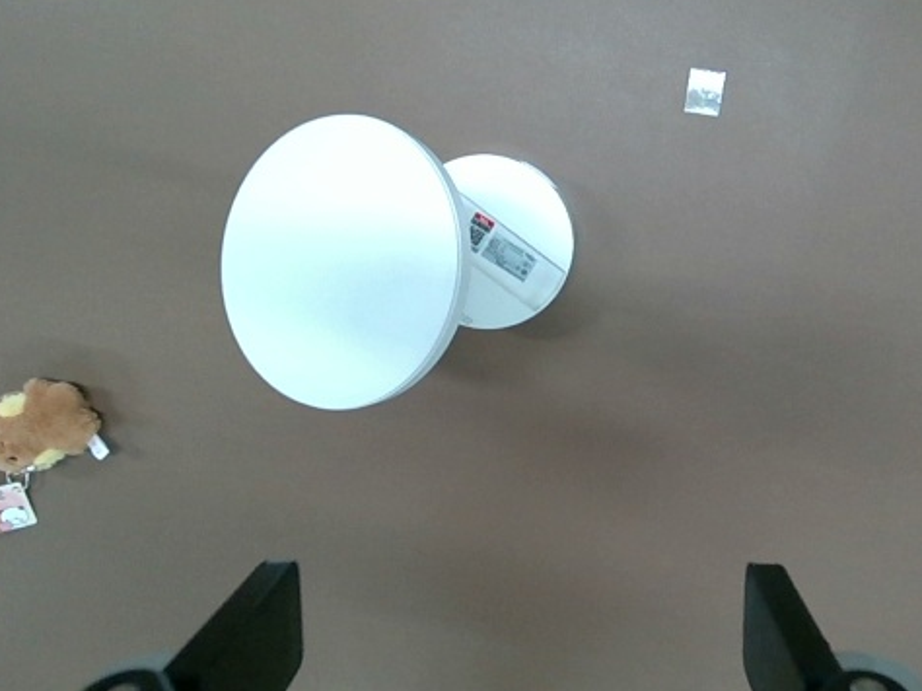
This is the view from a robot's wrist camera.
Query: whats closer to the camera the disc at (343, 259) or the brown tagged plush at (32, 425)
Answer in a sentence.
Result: Comparing the disc at (343, 259) and the brown tagged plush at (32, 425), the smaller distance from the camera belongs to the disc.
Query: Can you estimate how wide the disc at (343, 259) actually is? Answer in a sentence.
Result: Edge to edge, the disc at (343, 259) spans 10.2 centimeters.
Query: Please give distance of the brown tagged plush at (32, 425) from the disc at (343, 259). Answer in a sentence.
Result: distance from the brown tagged plush at (32, 425) to the disc at (343, 259) is roughly 41.1 centimeters
